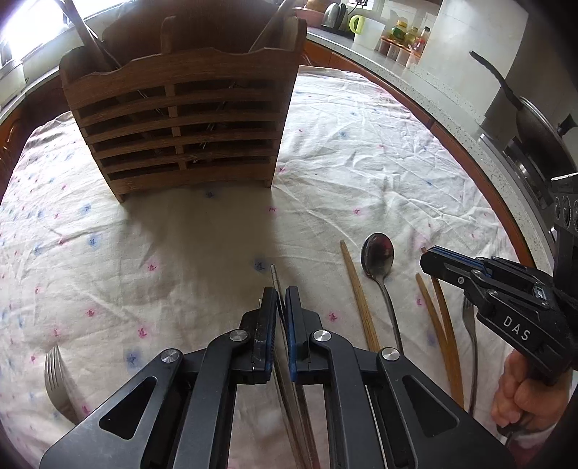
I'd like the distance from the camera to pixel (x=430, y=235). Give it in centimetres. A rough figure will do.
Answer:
19 cm
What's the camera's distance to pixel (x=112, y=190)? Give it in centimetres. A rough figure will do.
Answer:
15 cm
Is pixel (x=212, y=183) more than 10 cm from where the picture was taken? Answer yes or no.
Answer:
yes
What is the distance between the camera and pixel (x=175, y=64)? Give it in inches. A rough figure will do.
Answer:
3 in
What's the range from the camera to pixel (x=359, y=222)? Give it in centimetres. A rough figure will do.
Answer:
18 cm
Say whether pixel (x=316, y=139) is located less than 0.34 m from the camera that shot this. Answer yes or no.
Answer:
yes
